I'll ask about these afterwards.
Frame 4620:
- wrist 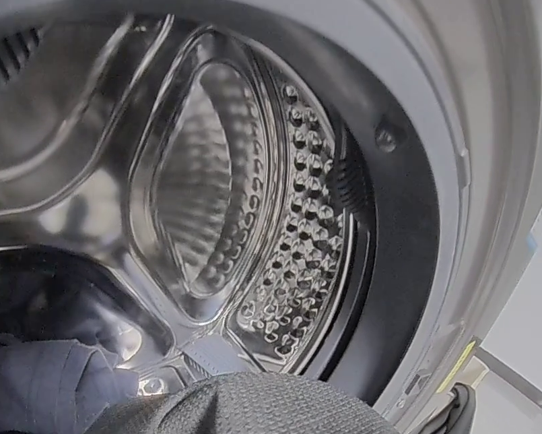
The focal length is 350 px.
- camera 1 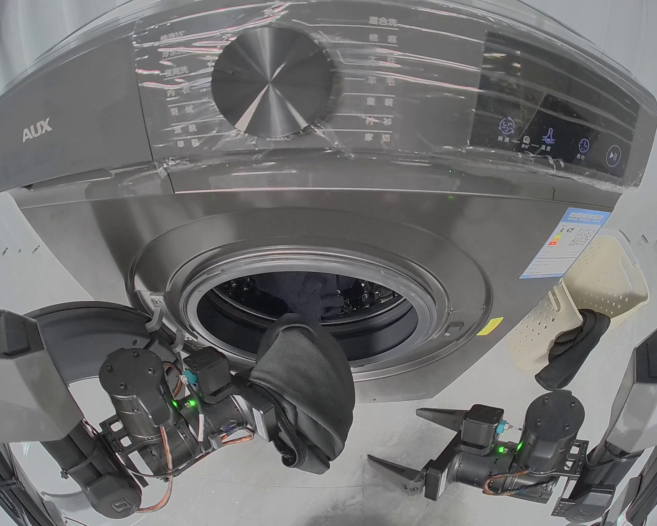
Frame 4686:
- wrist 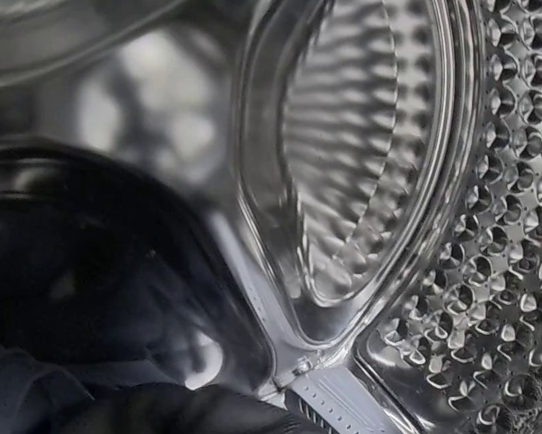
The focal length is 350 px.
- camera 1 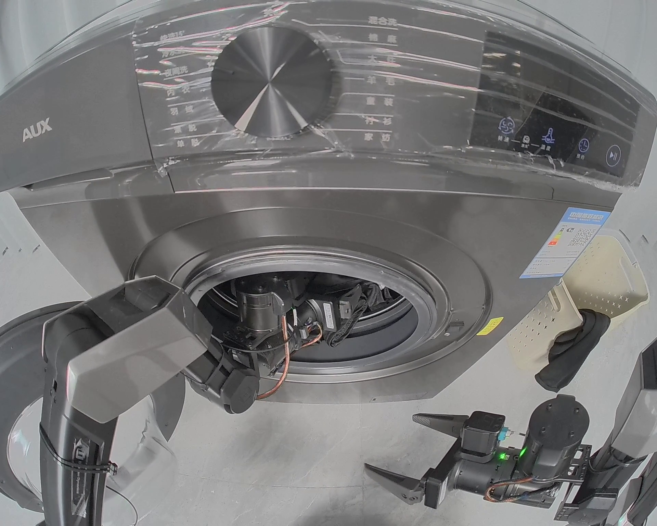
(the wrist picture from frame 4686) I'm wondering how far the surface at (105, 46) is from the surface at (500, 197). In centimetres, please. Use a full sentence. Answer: Between the surface at (500, 197) and the surface at (105, 46), the distance is 29.2 centimetres.
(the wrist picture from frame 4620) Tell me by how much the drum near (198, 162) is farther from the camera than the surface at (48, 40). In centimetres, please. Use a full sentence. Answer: The drum near (198, 162) is farther from the camera than the surface at (48, 40) by 13.5 centimetres.
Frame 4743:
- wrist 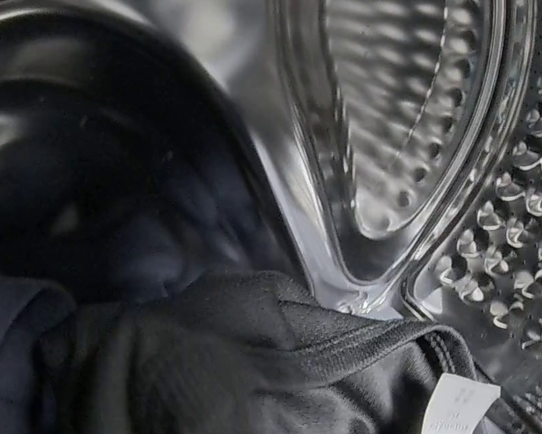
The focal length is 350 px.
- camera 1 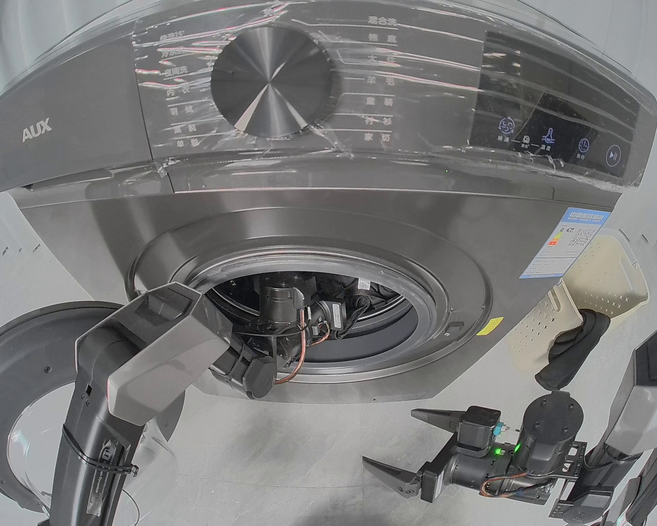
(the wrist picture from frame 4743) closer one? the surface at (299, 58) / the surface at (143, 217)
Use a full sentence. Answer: Out of the surface at (299, 58) and the surface at (143, 217), closest to the camera is the surface at (299, 58).
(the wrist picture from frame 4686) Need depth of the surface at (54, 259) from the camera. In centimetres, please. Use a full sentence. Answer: In camera coordinates, the surface at (54, 259) has a depth of 24.3 centimetres.
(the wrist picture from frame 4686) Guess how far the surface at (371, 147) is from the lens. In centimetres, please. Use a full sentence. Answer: The distance between the lens and the surface at (371, 147) is 28.8 centimetres.
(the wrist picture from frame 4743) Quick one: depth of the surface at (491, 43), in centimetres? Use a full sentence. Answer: The range from the camera to the surface at (491, 43) is 26.0 centimetres.
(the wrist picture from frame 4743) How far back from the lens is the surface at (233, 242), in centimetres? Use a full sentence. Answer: The surface at (233, 242) lies at roughly 23.2 centimetres from the camera.
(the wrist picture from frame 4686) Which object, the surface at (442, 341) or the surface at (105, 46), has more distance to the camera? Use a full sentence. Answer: Of the surface at (442, 341) and the surface at (105, 46), the one sitting further away is the surface at (442, 341).
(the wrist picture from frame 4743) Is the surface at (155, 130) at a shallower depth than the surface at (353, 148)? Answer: Yes.
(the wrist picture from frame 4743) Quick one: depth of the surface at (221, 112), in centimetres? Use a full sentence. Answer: The surface at (221, 112) lies at roughly 17.0 centimetres from the camera.
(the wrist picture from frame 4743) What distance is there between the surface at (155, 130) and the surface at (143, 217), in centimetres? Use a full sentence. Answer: Measured in 3D, the distance from the surface at (155, 130) to the surface at (143, 217) is 8.4 centimetres.
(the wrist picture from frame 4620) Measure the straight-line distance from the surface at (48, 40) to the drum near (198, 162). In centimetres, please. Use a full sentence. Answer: The Euclidean distance from the surface at (48, 40) to the drum near (198, 162) measures 20.4 centimetres.
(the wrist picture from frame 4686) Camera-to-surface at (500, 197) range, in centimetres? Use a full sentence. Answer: As far as I can tell, the surface at (500, 197) is 26.7 centimetres from the camera.
